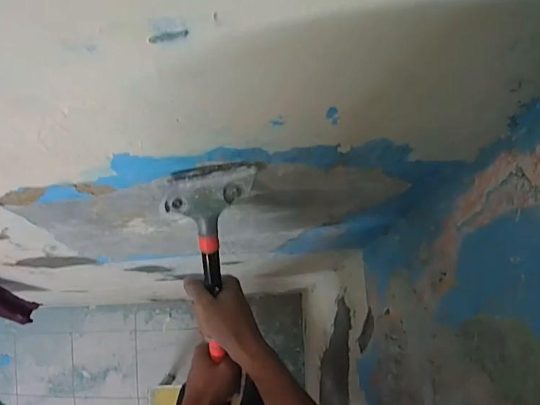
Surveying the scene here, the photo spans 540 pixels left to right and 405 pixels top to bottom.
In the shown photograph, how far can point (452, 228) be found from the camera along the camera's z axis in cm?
54.9

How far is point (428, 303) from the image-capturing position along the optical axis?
2.040 feet

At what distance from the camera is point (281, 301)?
6.243ft

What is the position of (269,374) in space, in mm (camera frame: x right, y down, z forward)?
(5, 184, 456)

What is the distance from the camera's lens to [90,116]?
0.31 meters

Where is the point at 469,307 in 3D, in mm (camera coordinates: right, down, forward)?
(251, 115, 491)

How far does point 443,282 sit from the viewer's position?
571mm

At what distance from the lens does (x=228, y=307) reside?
0.48 metres

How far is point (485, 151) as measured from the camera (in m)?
0.45

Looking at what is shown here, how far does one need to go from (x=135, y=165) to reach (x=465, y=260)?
0.40 metres

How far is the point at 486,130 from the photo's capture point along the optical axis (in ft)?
1.34

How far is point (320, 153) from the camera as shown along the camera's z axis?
44.4 centimetres

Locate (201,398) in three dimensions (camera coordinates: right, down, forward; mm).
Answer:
(-75, 234, 488)
